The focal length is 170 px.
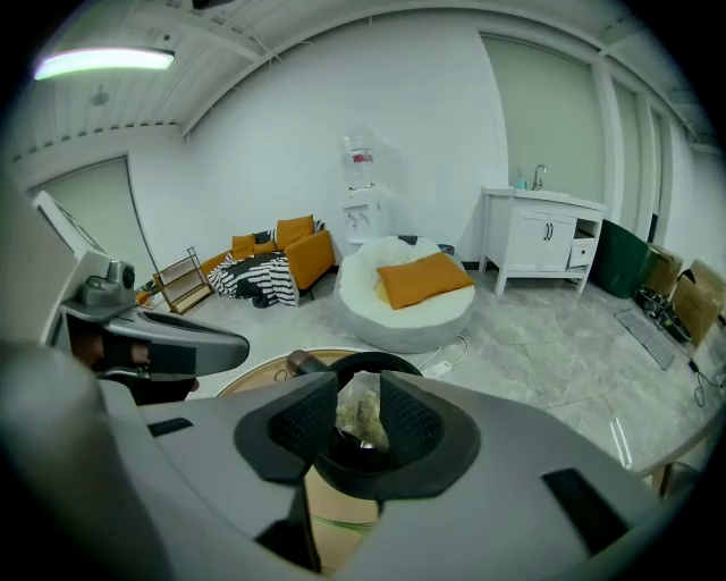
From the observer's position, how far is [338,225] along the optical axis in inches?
67.80

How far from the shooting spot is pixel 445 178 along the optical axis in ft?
4.111

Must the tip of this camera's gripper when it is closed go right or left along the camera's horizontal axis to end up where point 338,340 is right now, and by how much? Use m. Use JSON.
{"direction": "left", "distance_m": 0.138}

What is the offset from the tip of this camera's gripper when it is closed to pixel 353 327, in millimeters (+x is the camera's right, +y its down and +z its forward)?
(-40, 186, 895)

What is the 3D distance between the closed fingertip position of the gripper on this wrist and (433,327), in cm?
82.3

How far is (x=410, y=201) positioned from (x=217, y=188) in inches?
103.78

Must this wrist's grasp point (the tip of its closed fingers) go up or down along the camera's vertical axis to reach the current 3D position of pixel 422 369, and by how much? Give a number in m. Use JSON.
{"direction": "down", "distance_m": 0.356}

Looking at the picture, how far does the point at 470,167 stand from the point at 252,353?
7.463ft

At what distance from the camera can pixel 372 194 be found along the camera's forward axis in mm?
1221

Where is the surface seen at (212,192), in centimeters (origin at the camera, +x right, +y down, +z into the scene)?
(-220.8, -141.3, 187.5)

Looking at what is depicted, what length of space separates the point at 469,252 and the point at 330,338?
148.1cm

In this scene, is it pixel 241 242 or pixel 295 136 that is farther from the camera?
pixel 241 242

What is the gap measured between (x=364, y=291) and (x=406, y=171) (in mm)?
1133

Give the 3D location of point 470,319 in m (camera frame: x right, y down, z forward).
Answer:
(0.716, 0.212, 1.006)

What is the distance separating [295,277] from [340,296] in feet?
1.924

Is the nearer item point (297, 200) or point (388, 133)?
point (388, 133)

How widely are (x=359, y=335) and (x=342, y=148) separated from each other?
4.611 ft

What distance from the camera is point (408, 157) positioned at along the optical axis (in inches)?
49.05

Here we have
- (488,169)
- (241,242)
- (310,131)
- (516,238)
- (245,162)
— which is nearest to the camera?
(516,238)

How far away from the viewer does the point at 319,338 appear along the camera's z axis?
1.110m

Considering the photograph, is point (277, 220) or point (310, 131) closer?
point (310, 131)

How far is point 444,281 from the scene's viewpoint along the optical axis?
1.010 m

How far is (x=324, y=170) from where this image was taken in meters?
1.470

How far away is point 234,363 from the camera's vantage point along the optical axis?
0.111 metres

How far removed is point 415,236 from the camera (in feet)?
4.434

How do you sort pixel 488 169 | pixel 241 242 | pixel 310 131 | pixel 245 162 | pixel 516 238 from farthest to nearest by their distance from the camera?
pixel 241 242 > pixel 245 162 > pixel 310 131 > pixel 488 169 > pixel 516 238

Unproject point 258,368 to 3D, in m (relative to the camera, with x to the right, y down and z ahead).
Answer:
(-0.278, 0.219, 0.397)
